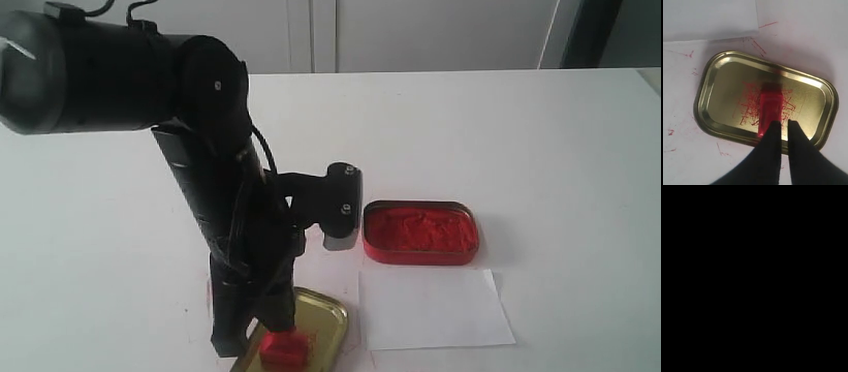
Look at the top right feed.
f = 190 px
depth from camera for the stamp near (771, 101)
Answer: Maybe 0.171 m.
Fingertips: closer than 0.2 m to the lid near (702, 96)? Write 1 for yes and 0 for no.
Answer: 1
